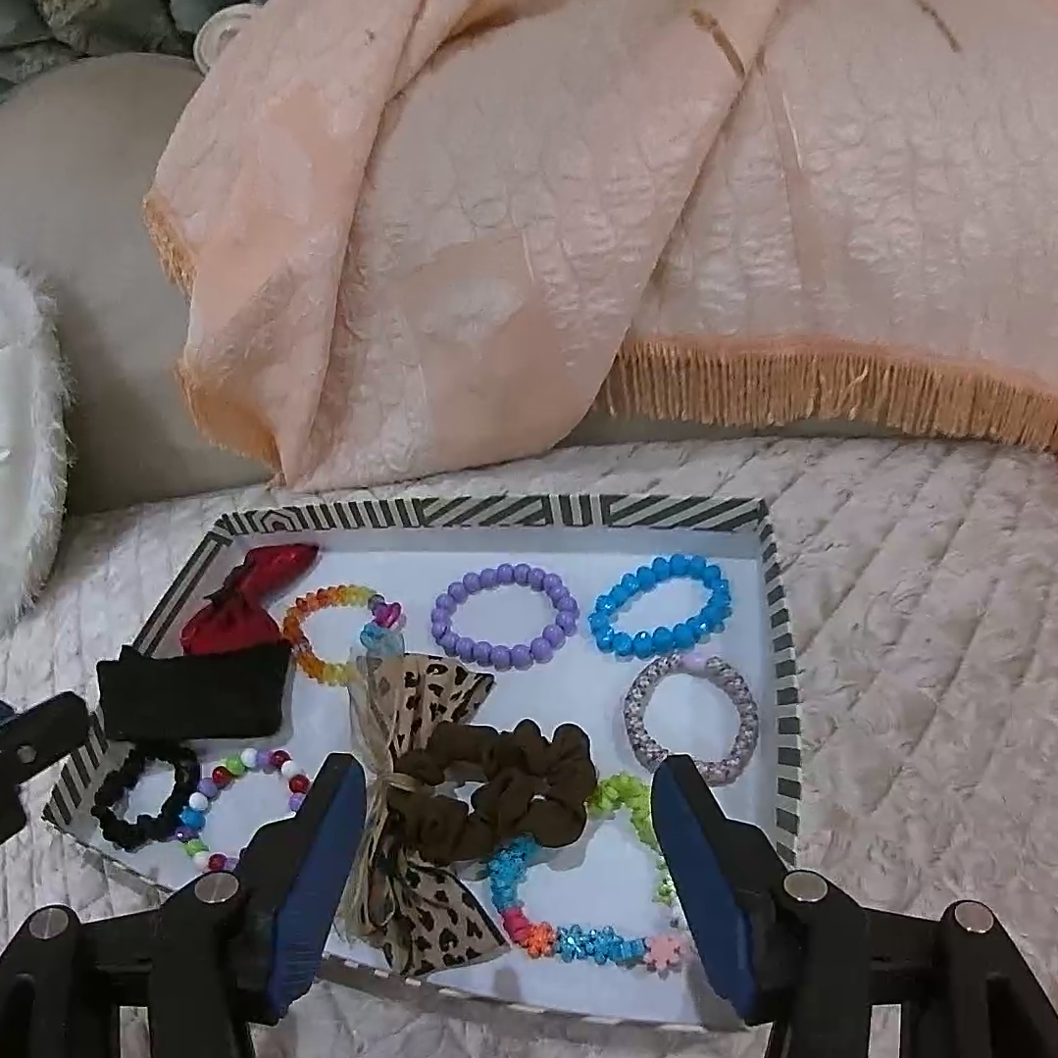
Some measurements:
**I'd like the distance from the camera to the brown scrunchie at column 540, row 779. (Unit: cm) A rough figure will do. Reply in plain English.**
The brown scrunchie at column 540, row 779 sits 21 cm from the camera.

**The tray at column 404, row 549 is how far from the camera? (Unit: cm) A rough figure will do. Reply in plain English.**
The estimated depth of the tray at column 404, row 549 from the camera is 35 cm.

**Can you estimate how long the brown scrunchie at column 540, row 779 is? (Unit: cm) A rough figure will do. Reply in plain English.**
In real life, the brown scrunchie at column 540, row 779 is about 8 cm long.

